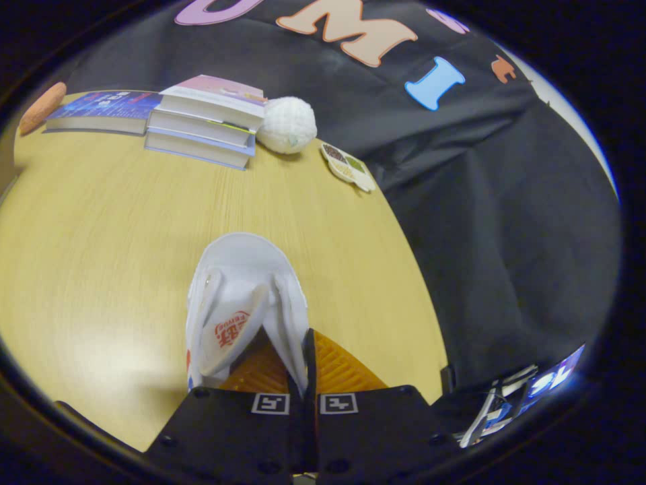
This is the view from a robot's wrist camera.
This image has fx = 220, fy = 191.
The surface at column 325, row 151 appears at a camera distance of 522 mm.
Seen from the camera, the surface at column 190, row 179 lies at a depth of 241 mm.
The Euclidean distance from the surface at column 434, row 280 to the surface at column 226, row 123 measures 913 mm.
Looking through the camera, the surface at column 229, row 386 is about 72 mm away.
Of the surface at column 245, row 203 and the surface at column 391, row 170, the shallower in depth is the surface at column 245, row 203.
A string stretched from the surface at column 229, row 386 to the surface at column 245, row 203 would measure 253 mm.
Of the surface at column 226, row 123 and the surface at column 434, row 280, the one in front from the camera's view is the surface at column 226, row 123.
